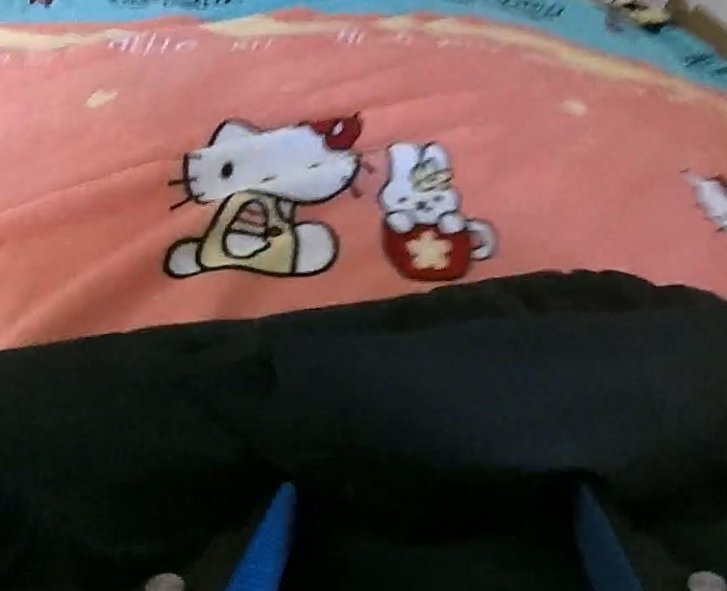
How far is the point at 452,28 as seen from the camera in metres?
0.654

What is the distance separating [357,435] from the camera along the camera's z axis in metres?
0.118

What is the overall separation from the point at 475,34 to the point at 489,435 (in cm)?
68.7

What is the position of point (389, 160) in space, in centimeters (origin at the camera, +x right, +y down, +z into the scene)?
(2.0, -11.3, 42.2)

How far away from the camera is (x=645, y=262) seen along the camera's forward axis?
0.402 meters

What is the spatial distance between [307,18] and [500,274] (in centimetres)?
46.1

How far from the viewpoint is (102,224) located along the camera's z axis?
1.033 feet

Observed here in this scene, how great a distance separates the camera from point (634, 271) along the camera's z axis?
39.1cm

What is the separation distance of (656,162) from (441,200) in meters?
0.320

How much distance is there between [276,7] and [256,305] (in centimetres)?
51.6

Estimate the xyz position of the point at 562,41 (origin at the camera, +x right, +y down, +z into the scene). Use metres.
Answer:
(0.305, -0.422, 0.724)

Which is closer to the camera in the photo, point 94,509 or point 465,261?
point 94,509

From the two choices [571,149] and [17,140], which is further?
[571,149]

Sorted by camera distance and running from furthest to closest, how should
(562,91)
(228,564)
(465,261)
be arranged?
(562,91) → (465,261) → (228,564)

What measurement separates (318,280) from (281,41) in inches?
14.38

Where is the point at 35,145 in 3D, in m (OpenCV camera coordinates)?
(-0.294, -0.139, 0.380)

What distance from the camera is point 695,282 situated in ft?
1.308

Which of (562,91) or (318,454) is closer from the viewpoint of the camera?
(318,454)

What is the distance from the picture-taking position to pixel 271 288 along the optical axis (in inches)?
12.69

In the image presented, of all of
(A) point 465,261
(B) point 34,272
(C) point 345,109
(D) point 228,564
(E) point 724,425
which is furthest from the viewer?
(C) point 345,109

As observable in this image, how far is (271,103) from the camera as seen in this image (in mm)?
452

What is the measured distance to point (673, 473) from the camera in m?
0.109

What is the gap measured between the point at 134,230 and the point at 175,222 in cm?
2.8
